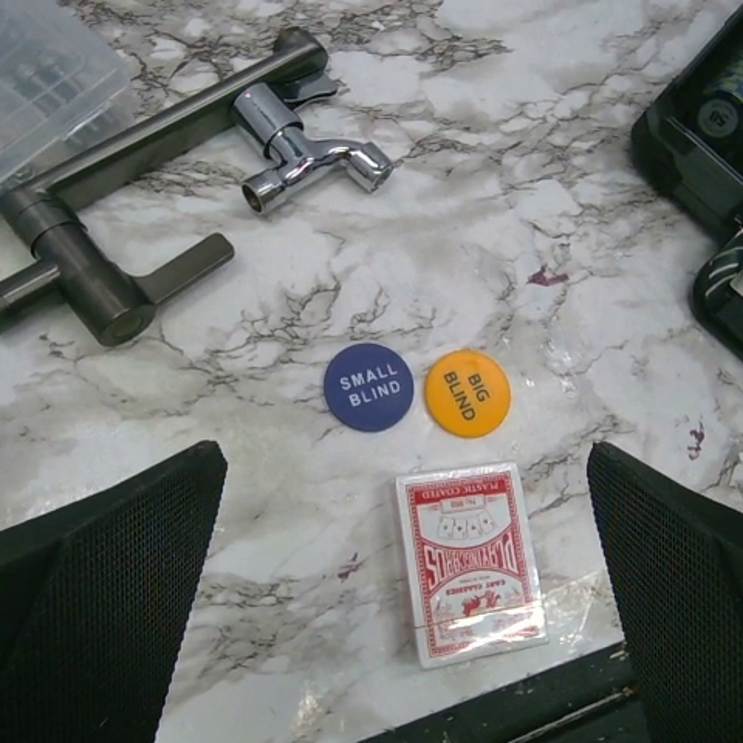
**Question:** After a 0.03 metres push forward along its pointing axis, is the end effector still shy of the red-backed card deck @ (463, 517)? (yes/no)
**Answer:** yes

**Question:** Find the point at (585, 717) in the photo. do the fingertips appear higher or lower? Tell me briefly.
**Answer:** The fingertips are higher in the photo.

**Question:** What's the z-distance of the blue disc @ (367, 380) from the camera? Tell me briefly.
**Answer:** It's 0.323 metres away.

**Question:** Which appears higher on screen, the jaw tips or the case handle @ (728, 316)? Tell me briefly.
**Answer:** The case handle @ (728, 316) is higher in the image.

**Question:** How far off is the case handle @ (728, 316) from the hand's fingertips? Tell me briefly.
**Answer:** About 0.302 metres straight-line.

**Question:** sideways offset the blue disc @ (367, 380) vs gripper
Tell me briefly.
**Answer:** Maybe 0.027 metres left.

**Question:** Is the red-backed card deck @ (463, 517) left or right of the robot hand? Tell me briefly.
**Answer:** I'd say right.

